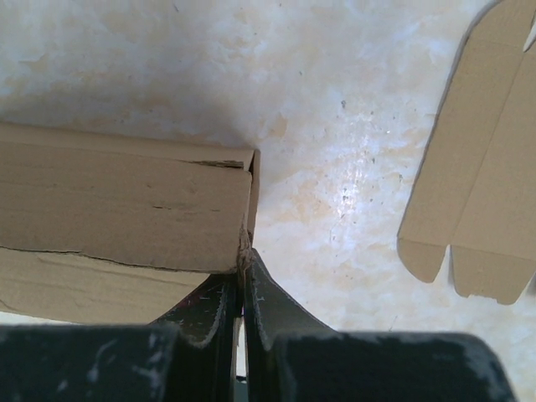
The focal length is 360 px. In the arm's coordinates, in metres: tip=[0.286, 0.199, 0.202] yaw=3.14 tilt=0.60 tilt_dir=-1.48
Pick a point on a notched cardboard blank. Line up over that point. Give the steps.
Notched cardboard blank: pixel (508, 200)
Going straight down, the gripper lands at: (259, 172)
Error right in the picture ≈ 0.225 m
Error up in the picture ≈ -0.023 m
Picture right, in the arm's axes = (cos(yaw), sin(yaw)) = (cos(3.14), sin(3.14)) = (-1.000, 0.002)
Picture up, in the arm's axes = (-sin(yaw), cos(yaw)) = (-0.002, -1.000)
Move = error right * picture right + error up * picture up = 0.225 * (-1.000, 0.002) + (-0.023) * (-0.002, -1.000) = (-0.225, 0.023) m
Goal = tip + move = (0.286, 0.199) + (-0.225, 0.023) = (0.061, 0.222) m
Distance to move = sqrt((-0.225)^2 + 0.023^2) = 0.226 m
Lined up already (within 0.02 m)? 0.226 >= 0.02, so no
